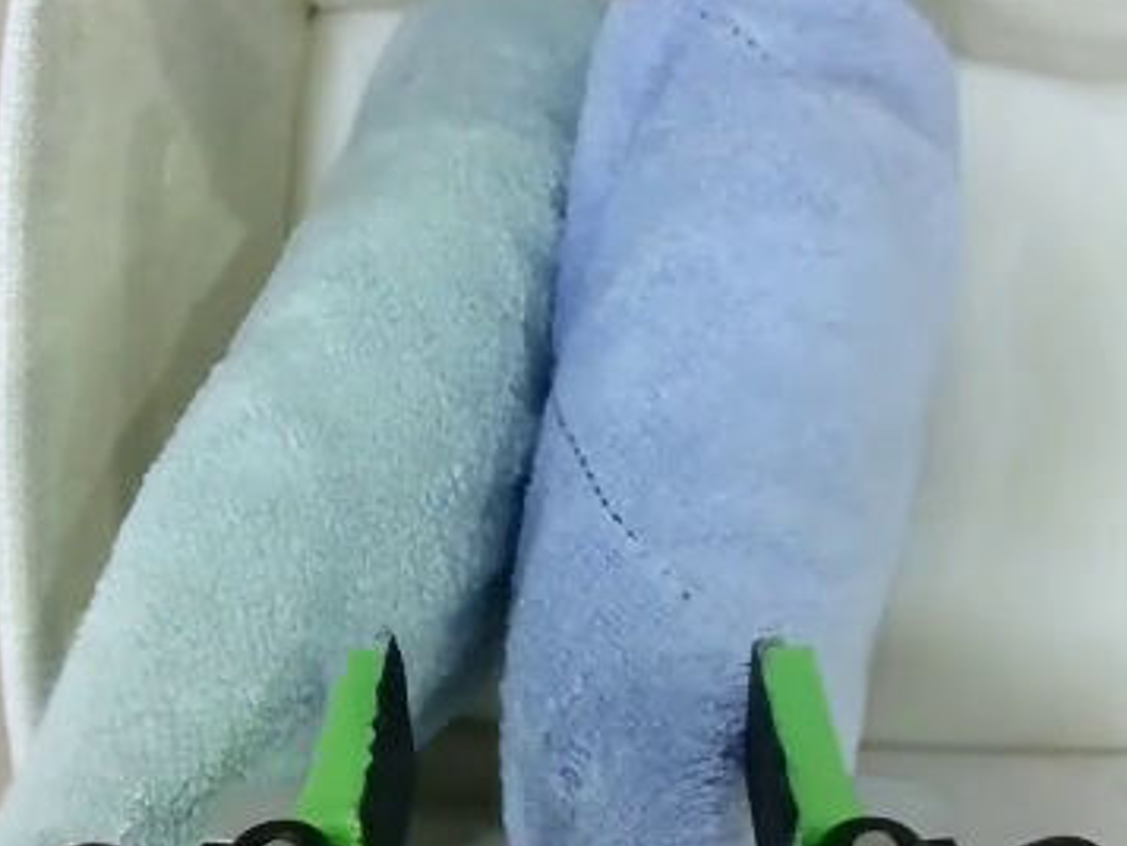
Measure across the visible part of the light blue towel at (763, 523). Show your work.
Real span ≈ 6.1 cm
Edges: (531, 491), (900, 542)
Span in the image = √((900 − 531)² + (542 − 491)²) = 373 px
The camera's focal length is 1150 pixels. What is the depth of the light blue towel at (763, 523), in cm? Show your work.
Depth = focal length × real span ÷ span in the image = 1150 × 6.1 ÷ 373 = 18.8 cm
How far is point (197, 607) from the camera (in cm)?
16.8
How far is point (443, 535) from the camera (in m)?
0.194
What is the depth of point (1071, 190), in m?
0.284
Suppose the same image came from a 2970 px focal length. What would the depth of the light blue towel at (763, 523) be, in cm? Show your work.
Depth = focal length × real span ÷ span in the image = 2970 × 6.1 ÷ 373 = 48.6 cm
